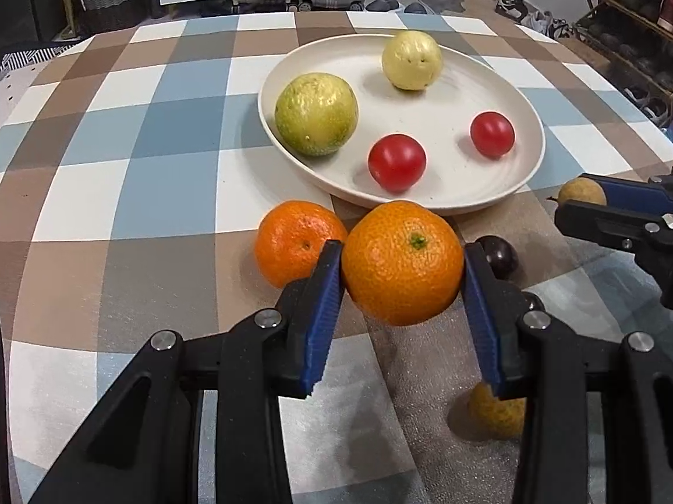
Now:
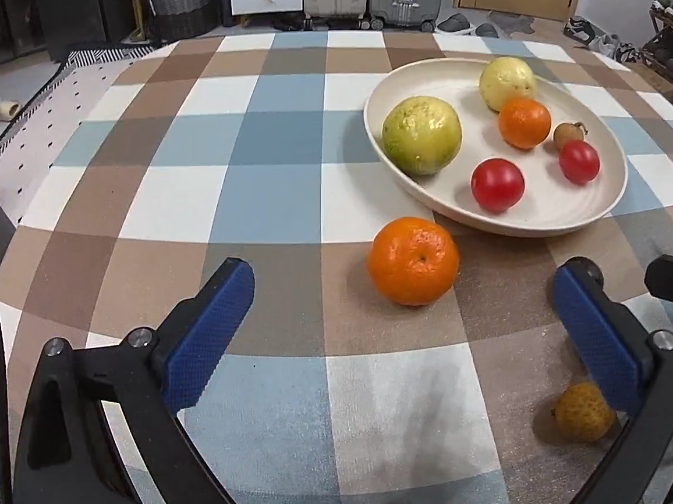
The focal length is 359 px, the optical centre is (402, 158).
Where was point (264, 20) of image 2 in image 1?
[192, 8]
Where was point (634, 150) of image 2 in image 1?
[557, 121]
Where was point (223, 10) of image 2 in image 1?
[151, 1]
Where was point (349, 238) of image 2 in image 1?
[242, 226]
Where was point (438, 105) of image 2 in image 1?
[329, 81]
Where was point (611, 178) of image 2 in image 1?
[528, 150]
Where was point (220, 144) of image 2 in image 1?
[125, 137]
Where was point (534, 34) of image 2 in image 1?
[464, 12]
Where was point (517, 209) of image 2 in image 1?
[421, 187]
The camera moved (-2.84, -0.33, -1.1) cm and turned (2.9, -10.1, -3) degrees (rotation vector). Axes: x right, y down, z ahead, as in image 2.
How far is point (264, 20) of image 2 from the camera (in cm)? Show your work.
In image 1: (192, 8)
Lens distortion: too large to triangulate
Estimated depth ~ 195.0 cm
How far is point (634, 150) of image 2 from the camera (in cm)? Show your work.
In image 1: (557, 121)
Lens distortion: too large to triangulate
Estimated depth ~ 33.3 cm
